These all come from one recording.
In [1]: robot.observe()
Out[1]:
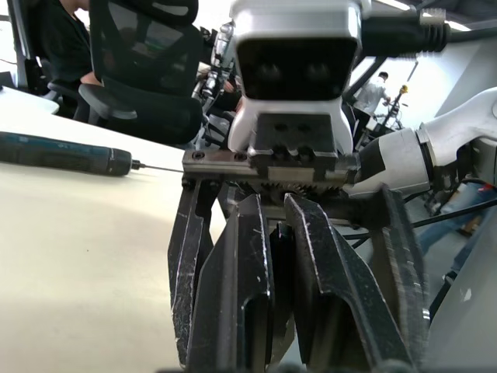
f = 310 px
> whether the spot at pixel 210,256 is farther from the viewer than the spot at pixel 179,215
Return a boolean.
false
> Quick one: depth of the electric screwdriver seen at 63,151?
0.406m
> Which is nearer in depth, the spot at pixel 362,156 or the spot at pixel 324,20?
the spot at pixel 324,20
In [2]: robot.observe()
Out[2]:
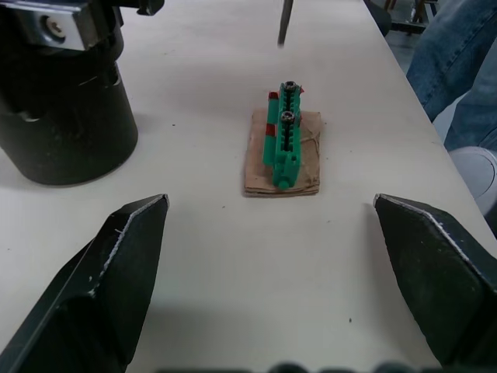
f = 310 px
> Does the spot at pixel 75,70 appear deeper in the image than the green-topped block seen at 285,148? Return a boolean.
false
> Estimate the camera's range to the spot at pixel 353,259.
0.092m
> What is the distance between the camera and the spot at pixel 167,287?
0.085m
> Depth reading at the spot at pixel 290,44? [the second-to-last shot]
0.097m
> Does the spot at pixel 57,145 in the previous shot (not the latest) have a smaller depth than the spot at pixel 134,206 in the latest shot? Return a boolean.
false
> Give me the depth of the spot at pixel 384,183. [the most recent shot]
0.110m
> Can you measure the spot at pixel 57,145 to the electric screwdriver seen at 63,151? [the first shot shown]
0.011m
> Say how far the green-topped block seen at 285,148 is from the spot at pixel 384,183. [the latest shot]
0.038m
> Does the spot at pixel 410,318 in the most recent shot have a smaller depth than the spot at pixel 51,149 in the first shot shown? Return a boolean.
true
